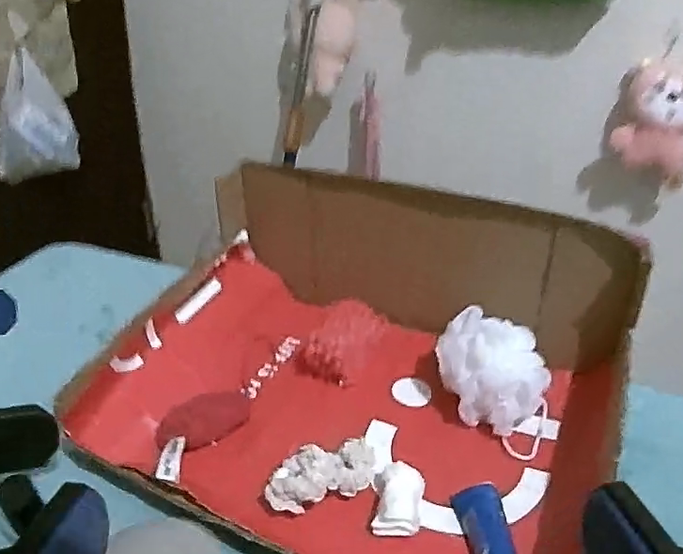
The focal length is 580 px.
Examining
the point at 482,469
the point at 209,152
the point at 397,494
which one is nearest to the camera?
the point at 397,494

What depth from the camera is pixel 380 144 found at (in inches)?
53.26

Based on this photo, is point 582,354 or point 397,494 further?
point 582,354

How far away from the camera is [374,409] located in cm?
43.4

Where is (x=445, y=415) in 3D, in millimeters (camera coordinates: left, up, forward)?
(-80, -106, 429)

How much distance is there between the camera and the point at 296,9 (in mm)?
1263

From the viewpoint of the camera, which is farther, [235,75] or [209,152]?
[209,152]

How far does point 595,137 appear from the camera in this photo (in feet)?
3.668

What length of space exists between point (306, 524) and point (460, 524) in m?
0.100

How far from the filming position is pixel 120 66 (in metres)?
1.528

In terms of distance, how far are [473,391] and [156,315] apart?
255mm

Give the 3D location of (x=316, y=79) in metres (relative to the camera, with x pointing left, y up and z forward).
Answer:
(0.056, 0.439, 1.225)

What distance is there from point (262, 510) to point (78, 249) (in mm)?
479

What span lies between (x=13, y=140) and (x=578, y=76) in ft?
4.096

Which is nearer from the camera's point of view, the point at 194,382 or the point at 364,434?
the point at 364,434

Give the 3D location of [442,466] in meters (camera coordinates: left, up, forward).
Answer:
(-0.071, -0.132, 0.385)

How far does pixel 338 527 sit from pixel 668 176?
100.7cm

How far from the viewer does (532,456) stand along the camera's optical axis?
0.388 metres

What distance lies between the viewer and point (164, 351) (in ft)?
1.487

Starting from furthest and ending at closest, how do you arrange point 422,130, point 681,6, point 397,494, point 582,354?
point 422,130 > point 681,6 > point 582,354 > point 397,494

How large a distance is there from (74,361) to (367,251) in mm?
290

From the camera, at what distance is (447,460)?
0.389 meters

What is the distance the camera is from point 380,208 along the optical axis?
476 millimetres
